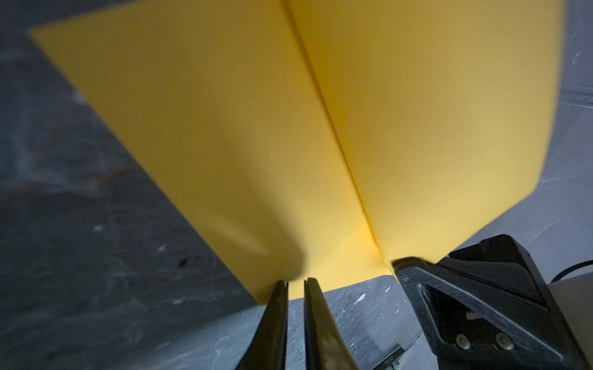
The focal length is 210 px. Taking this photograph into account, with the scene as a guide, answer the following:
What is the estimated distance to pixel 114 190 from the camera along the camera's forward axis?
0.044 meters

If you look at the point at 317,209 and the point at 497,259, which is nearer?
the point at 317,209

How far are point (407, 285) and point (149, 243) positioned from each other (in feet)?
0.448

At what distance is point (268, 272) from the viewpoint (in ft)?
0.278

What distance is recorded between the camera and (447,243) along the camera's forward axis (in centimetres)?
10.9

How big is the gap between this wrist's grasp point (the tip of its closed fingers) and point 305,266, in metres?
0.012

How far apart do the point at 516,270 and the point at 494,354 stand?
46mm

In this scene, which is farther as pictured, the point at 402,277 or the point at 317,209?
the point at 402,277

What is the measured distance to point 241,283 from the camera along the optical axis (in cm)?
7.9

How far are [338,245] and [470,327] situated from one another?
0.344 ft

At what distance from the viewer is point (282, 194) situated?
0.071 metres

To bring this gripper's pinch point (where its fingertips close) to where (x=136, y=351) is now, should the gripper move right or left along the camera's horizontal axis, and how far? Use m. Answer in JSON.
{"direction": "left", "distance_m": 0.050}

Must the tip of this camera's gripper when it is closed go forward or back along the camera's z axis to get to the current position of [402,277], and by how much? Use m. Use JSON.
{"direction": "forward", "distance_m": 0.030}

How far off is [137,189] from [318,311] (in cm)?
6.5

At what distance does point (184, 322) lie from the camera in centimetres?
7.2

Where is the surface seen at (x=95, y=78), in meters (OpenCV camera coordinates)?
(-0.035, -0.016, 0.036)

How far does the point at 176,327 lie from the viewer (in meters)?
0.070

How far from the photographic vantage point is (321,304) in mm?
76

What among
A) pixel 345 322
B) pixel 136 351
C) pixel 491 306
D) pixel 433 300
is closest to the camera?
pixel 136 351

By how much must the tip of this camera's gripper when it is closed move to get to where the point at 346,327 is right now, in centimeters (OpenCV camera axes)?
(4.5, 7.3, 8.6)

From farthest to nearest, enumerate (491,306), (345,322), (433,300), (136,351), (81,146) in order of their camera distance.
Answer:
(345,322) → (433,300) → (491,306) → (136,351) → (81,146)

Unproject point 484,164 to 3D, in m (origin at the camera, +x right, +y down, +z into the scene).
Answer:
(0.061, -0.003, 0.067)

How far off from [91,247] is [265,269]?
5.3 centimetres

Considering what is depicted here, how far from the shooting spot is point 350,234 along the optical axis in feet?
0.339

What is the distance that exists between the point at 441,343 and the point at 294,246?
0.129m

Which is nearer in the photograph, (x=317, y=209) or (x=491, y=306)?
(x=317, y=209)

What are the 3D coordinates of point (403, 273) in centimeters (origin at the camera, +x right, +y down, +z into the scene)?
(6.4, 5.4, 12.2)
